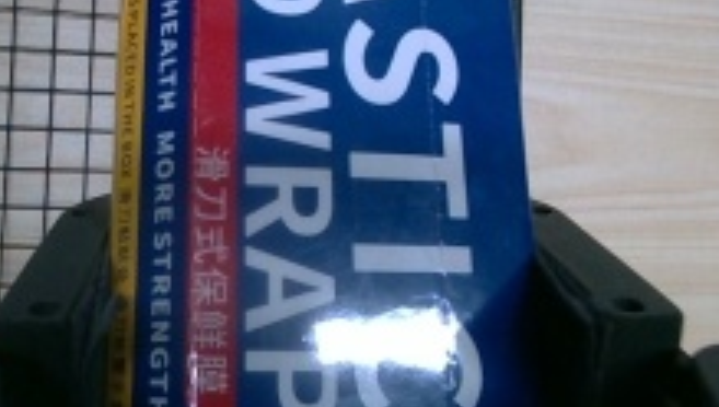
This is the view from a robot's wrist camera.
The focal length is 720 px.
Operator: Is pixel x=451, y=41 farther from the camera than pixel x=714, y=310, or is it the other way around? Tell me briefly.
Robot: Pixel x=714, y=310, I'd say.
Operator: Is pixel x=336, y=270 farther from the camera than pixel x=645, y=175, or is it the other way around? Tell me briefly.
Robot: Pixel x=645, y=175, I'd say.
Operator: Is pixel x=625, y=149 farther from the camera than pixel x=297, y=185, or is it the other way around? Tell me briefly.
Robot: Pixel x=625, y=149, I'd say.
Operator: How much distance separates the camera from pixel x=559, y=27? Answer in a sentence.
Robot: It's 274 mm away.
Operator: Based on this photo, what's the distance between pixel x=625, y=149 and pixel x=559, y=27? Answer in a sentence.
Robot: It comes to 51 mm.
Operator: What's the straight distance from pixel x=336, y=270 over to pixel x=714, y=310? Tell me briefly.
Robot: Somewhere around 256 mm.
